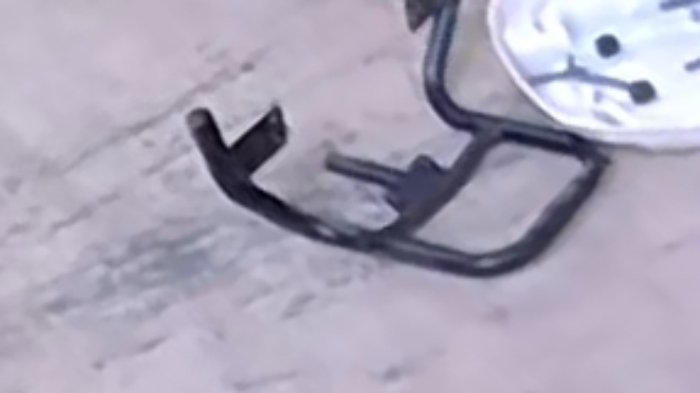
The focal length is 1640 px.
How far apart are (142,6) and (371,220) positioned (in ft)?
1.215

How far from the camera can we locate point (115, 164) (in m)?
1.315

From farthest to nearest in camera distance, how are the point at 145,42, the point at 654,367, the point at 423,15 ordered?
the point at 145,42, the point at 423,15, the point at 654,367

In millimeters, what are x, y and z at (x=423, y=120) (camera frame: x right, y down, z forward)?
(58, -60, 1307)

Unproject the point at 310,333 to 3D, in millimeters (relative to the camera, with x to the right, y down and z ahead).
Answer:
(-27, 96, 1160)

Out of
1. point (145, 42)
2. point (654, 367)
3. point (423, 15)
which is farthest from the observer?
point (145, 42)

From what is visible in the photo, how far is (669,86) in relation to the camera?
130.9cm

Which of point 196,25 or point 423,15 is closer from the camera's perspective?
point 423,15

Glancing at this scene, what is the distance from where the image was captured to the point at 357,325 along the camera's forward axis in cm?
116.4

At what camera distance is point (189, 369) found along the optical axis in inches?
44.79

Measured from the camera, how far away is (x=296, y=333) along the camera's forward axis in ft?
3.805

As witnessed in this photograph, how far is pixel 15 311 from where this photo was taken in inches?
47.05

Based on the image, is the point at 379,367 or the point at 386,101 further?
the point at 386,101

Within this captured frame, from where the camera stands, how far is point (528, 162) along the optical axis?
1249 mm

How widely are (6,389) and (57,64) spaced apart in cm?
37.0

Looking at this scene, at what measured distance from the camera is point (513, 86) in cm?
129.2

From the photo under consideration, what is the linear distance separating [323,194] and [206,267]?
0.108 meters

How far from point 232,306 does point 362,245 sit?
10.4cm

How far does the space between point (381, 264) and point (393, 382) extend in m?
0.106

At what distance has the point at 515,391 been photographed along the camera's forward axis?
109.4 centimetres

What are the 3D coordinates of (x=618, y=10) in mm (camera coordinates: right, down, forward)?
(227, -157, 1374)

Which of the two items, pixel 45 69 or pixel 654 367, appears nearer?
pixel 654 367

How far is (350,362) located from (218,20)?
0.418 meters
